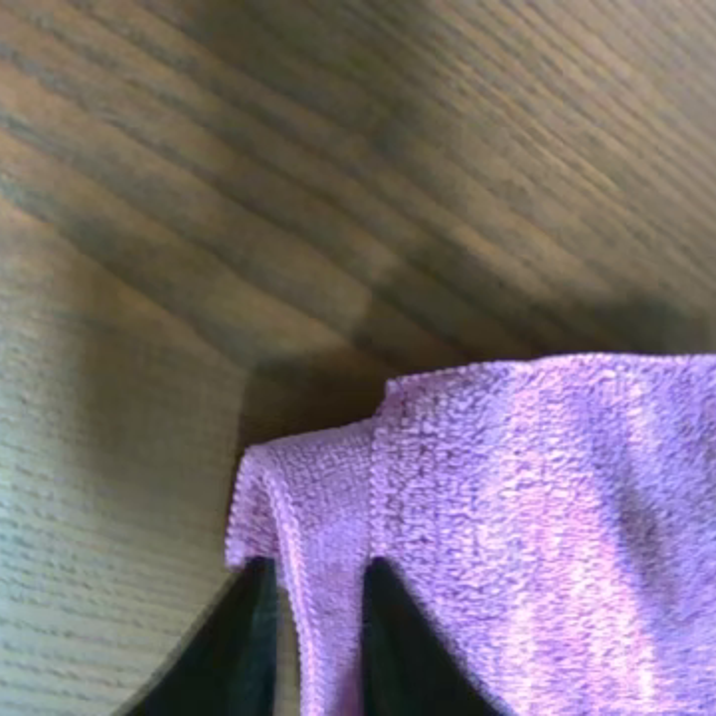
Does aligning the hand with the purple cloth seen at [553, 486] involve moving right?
Yes.
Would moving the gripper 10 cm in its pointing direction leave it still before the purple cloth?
No.
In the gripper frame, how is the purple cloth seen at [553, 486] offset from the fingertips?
Right 6.0 cm, down 2.5 cm and forward 5.8 cm.
